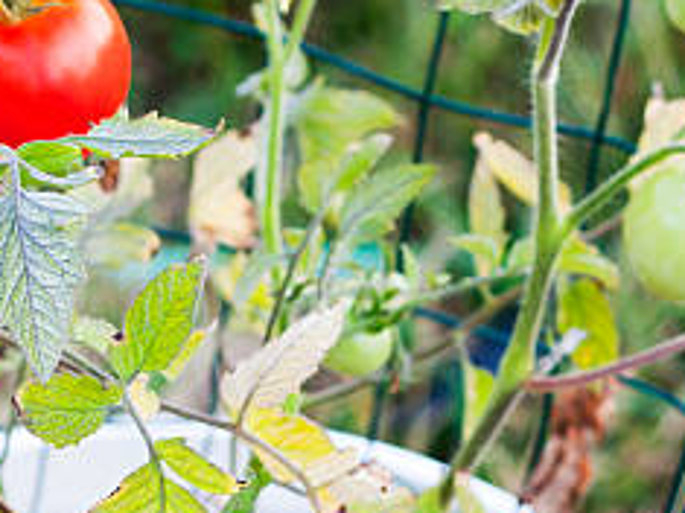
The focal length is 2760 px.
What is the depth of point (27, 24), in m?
0.714
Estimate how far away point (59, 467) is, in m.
1.050
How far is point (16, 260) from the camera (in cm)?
66.8
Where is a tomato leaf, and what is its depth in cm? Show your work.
Pixel: (30, 266)
Edge pixels: (18, 173), (45, 380)
Size in the image = √((45 − 18)² + (380 − 173)²) = 209 px
Real size ≈ 5.0 cm
Distance = focal length × real size ÷ size in the image = 2760 × 5.0 ÷ 209 = 66.0 cm
